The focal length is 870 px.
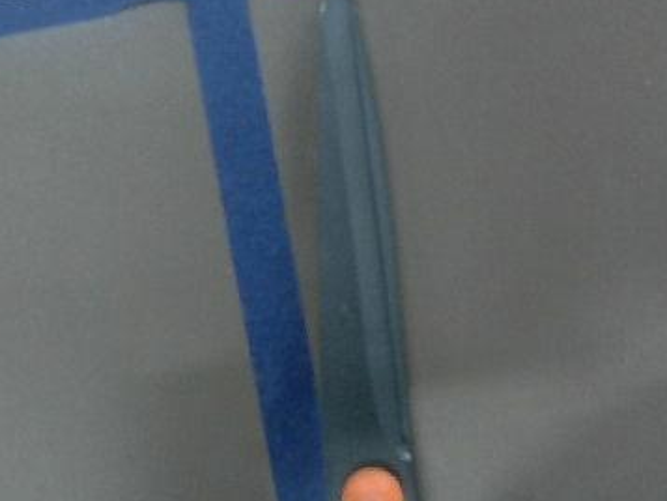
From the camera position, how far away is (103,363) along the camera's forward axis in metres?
0.144

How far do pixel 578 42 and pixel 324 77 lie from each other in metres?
0.040

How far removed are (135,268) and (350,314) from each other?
0.120ft

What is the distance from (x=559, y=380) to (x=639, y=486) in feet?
0.075

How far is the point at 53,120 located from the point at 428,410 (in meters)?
0.078

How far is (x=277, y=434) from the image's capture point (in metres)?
0.145

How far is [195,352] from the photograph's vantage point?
144mm

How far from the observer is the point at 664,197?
0.142m

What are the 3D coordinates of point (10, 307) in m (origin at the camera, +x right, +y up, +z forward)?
(-0.054, -0.010, 0.144)

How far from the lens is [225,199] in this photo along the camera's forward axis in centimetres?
14.3

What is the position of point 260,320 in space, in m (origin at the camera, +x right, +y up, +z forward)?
(-0.012, -0.012, 0.144)

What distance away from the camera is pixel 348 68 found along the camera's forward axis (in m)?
0.140

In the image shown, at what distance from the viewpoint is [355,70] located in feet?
0.459

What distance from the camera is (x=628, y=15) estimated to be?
0.462 feet

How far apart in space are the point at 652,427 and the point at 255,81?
8.7 cm

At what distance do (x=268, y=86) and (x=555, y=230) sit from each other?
0.171 ft

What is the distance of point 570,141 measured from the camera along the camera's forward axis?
0.142 metres

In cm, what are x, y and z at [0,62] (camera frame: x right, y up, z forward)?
(-5.4, 3.1, 14.2)
